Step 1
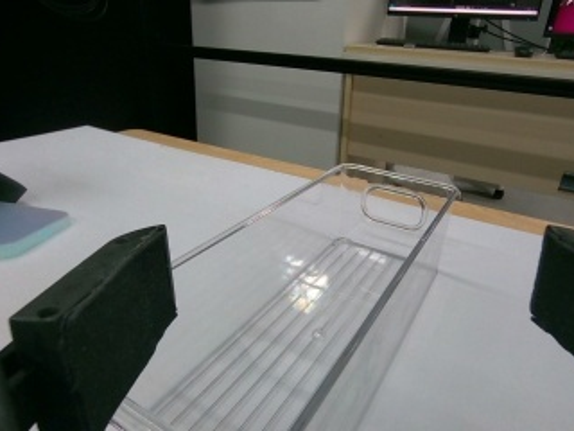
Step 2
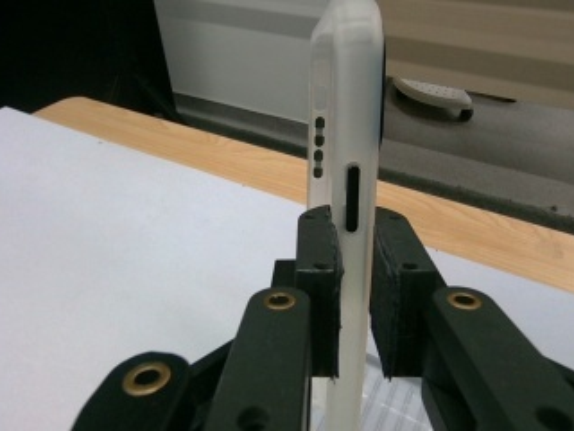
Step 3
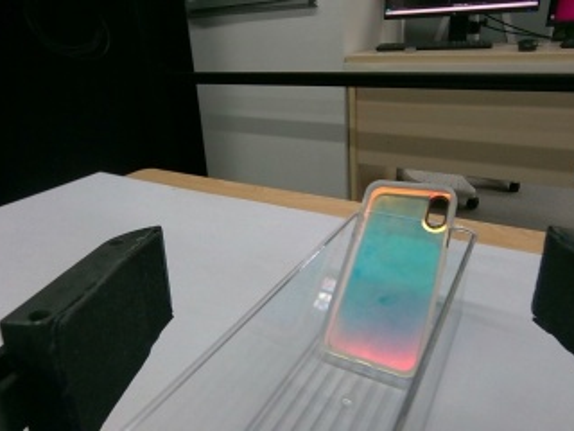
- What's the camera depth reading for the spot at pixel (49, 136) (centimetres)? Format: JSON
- {"answer_cm": 125.6}
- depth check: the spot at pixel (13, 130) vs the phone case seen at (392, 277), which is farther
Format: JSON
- {"answer": "spot at pixel (13, 130)"}
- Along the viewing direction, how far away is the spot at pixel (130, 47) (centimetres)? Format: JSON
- {"answer_cm": 143.5}
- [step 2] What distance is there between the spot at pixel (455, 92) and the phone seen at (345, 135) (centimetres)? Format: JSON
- {"answer_cm": 180.8}
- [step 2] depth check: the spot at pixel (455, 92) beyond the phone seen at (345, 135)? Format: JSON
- {"answer": true}
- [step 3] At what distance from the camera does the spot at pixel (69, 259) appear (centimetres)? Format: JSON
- {"answer_cm": 44.5}
